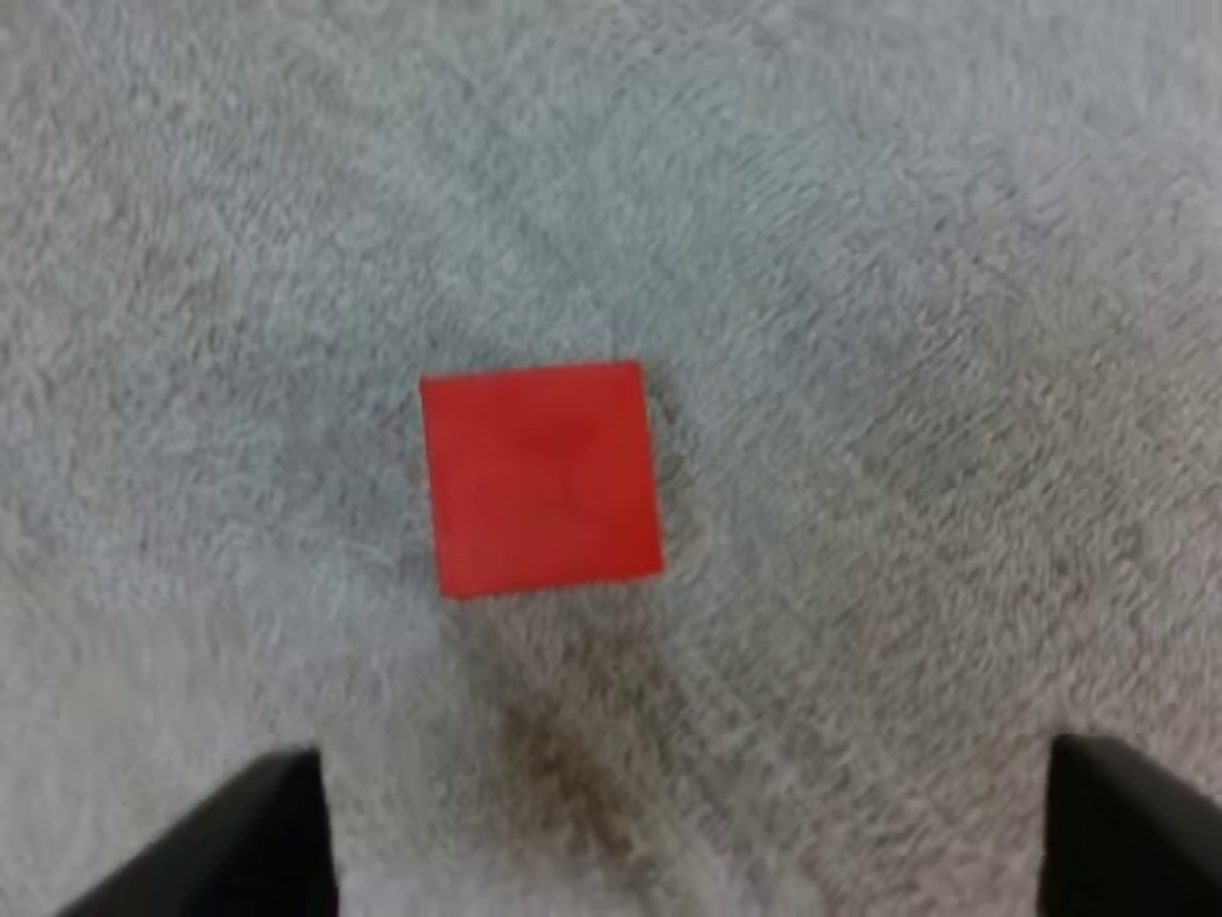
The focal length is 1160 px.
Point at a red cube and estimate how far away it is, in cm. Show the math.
Position in the image: (541, 480)
Edge pixels: (431, 488), (653, 467)
Size in the image = √((653 - 431)² + (488 - 467)²) = 223 px
Actual size ≈ 3.7 cm
Distance = focal length · actual size / size in the image = 1160 · 3.7 / 223 = 19.2 cm
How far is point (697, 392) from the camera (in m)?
0.224
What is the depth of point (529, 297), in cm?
22.5
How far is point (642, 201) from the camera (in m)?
0.227
